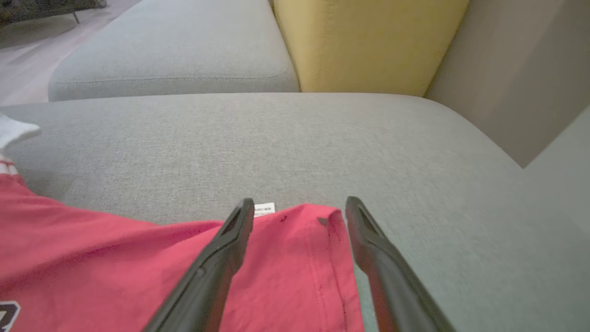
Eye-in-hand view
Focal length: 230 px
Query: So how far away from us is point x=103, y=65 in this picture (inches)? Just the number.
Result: 18.6
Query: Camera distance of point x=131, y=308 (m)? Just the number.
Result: 0.133
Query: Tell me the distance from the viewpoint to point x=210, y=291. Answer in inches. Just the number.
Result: 2.6
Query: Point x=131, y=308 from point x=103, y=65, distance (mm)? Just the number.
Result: 549
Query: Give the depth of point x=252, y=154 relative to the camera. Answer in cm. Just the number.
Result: 26.3
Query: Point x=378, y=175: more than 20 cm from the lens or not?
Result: yes
